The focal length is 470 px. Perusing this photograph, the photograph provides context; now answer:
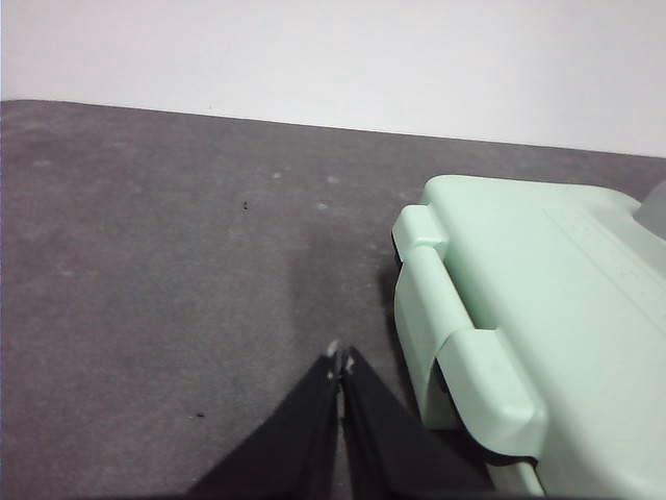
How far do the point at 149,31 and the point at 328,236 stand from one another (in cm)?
40.0

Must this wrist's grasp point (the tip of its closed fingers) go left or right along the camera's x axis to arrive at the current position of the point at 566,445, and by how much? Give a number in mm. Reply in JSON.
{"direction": "right", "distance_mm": 77}

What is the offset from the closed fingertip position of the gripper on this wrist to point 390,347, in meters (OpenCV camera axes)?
(0.032, 0.034, 0.187)

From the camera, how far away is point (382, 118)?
0.705m

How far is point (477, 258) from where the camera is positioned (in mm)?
254

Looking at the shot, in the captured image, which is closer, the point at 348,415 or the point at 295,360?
the point at 348,415

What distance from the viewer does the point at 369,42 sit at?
645 millimetres

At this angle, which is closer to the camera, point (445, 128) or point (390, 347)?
point (390, 347)

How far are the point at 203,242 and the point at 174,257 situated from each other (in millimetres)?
31

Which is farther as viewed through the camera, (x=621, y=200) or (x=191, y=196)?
(x=191, y=196)

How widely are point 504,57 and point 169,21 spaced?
1.499 feet

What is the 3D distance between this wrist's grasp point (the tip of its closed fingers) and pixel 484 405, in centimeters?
8.5

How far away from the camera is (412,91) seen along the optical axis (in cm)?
68.8

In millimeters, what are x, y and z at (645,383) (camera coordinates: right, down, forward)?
(116, 51, 181)

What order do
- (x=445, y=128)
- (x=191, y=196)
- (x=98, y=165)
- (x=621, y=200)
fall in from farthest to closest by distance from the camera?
(x=445, y=128), (x=98, y=165), (x=191, y=196), (x=621, y=200)

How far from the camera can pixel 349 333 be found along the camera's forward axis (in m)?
0.317

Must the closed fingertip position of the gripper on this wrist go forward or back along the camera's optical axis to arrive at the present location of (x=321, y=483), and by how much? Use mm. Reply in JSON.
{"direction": "back", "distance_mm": 31}

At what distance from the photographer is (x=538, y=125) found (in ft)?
2.429

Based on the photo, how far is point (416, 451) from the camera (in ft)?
0.244

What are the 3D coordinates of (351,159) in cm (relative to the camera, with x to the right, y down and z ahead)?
(1.3, -11.4, 59.3)

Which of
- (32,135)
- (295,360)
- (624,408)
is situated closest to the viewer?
(624,408)

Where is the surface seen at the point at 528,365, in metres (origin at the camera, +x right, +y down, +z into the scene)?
(0.075, 0.046, 0.190)

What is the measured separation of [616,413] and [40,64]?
724mm

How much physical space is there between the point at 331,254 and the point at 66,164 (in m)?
0.293

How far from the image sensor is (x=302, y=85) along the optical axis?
2.187 feet

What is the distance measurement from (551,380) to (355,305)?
177mm

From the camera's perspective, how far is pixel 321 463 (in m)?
0.090
